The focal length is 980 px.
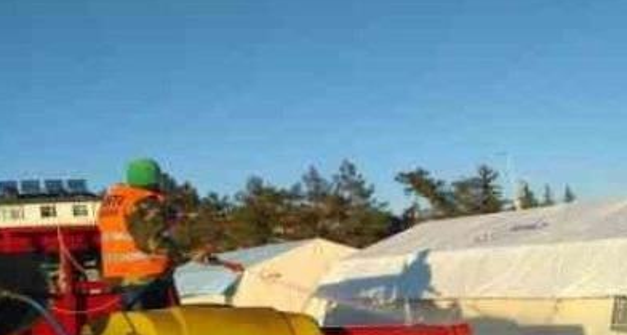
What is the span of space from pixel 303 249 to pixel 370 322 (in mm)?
6705

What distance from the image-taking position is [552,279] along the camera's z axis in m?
13.6

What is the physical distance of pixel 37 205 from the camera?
228 feet

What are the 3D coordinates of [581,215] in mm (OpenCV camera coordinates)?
(4384, 787, 15913)

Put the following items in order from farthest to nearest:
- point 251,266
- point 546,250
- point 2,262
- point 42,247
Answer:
point 251,266 → point 546,250 → point 42,247 → point 2,262

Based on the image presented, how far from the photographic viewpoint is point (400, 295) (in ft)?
58.7

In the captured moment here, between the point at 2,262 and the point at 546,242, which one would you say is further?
the point at 546,242

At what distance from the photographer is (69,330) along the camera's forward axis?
18.9 feet

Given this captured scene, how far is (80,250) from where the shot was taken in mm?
6529

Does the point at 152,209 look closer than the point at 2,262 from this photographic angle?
No

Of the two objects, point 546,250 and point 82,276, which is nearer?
point 82,276

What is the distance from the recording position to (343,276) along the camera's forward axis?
20944 millimetres

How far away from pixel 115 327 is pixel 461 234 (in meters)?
14.0

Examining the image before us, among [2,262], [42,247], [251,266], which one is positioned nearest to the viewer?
[2,262]

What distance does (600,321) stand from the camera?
41.0ft

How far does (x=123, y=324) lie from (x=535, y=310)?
962cm

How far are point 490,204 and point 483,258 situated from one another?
2555 centimetres

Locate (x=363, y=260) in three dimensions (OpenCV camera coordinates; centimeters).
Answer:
(106, 196, 2051)

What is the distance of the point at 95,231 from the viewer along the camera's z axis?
6.59 metres

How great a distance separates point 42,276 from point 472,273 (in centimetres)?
1146

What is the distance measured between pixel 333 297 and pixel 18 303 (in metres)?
15.2

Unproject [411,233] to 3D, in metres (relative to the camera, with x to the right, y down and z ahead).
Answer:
(2.17, 1.45, 21.49)

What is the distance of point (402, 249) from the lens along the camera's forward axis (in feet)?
65.0
